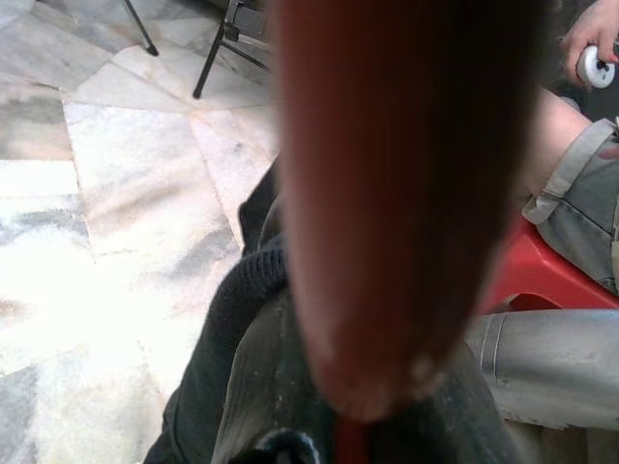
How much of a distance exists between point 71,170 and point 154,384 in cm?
55.2

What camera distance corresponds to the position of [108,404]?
2.260 feet

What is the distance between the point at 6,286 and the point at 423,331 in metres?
0.923

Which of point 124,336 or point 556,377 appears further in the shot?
point 124,336

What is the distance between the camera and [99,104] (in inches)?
41.99

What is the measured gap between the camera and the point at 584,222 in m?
0.559

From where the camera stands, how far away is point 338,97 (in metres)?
0.054

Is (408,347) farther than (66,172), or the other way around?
(66,172)

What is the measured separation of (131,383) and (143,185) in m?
0.470

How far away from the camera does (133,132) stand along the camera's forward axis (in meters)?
1.044

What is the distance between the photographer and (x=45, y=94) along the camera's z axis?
1037 millimetres

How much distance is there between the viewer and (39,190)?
878 millimetres

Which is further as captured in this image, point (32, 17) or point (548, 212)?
point (32, 17)

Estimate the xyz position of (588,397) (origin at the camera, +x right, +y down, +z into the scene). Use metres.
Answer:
(0.206, 0.124, 0.299)

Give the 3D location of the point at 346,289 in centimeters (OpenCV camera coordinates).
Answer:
(0.5, 0.9, 6.5)

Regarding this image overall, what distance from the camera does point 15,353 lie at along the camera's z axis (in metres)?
0.693

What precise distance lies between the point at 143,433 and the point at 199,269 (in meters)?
0.337
